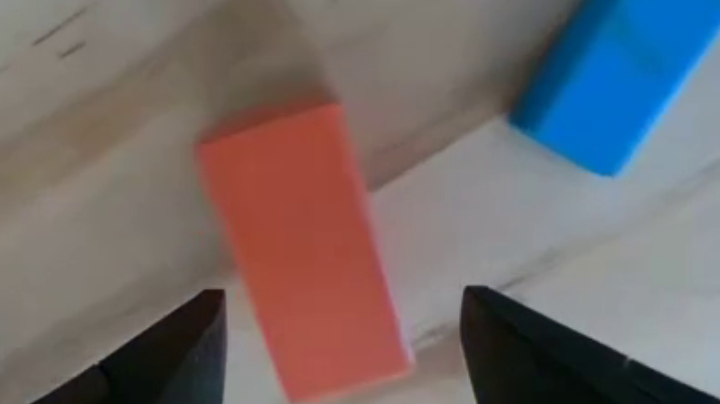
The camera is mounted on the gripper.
which is deeper point 237,181 or point 582,312
point 582,312
If I drew a straight line from the blue bar block seen at 664,8 to the red-orange rectangular block seen at 307,252, how long would it be (cm)? Just the number.
9.0
From where this photo was taken, how far away is the blue bar block seen at 664,8 (cm)? Just the number.
13.1
Point 460,370 is how far from point 582,312 (cm)? Just the number.
3.6
